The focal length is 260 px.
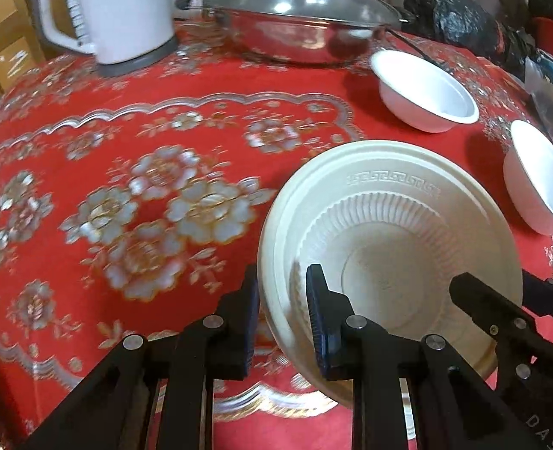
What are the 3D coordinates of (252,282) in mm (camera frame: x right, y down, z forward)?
(-9, 23, 105)

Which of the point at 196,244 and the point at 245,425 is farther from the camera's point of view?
the point at 196,244

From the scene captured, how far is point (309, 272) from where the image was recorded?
0.361 ft

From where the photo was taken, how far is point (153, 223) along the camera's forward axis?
176 mm

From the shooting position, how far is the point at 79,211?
177 millimetres

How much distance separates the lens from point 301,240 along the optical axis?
0.467ft

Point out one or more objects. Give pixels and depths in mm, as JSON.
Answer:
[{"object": "red cloth", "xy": [122, 153], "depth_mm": 207}, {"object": "cream plate", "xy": [396, 238], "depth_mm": 163}]

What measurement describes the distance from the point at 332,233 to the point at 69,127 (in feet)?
1.018

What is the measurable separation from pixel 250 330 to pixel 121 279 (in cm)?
12.2

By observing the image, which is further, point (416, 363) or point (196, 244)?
point (196, 244)

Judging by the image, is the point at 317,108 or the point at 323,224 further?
the point at 317,108

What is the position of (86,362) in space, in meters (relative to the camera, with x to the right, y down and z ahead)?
(-0.128, 0.094, 0.126)

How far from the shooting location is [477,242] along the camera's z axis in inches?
5.24

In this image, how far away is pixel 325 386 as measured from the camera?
3.41 inches

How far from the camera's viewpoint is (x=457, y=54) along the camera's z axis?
38.6cm

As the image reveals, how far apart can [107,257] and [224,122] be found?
154mm

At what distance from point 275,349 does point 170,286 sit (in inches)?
3.00

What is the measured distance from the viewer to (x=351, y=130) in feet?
0.755
